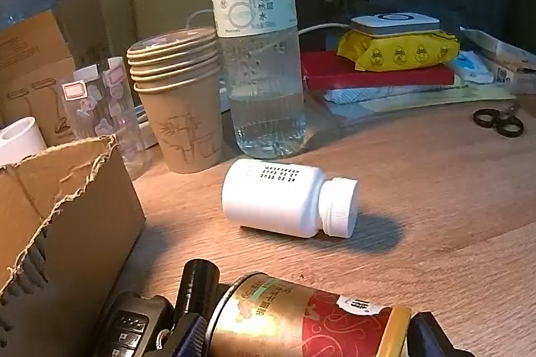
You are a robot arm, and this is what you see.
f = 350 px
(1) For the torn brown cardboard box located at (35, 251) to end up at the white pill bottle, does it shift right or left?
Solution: Right
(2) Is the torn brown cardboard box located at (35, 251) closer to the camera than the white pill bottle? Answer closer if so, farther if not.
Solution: Closer
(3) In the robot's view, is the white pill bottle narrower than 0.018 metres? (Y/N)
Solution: N
